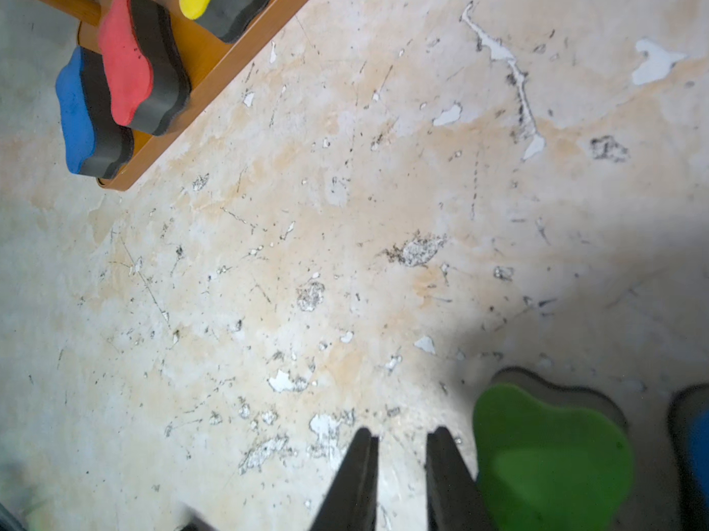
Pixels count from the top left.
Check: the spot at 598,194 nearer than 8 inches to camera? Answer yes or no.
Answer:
yes
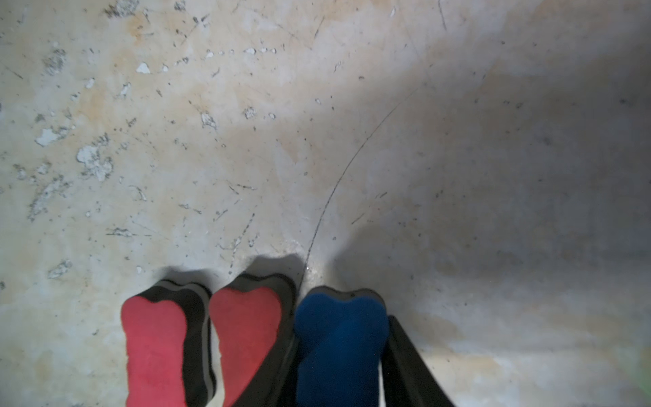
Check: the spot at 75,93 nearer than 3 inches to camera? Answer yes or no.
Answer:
no
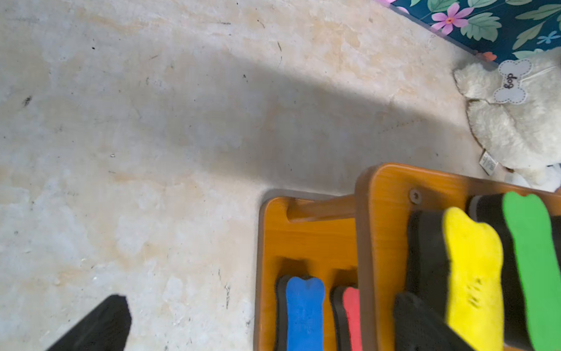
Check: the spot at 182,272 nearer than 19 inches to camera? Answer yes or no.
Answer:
yes
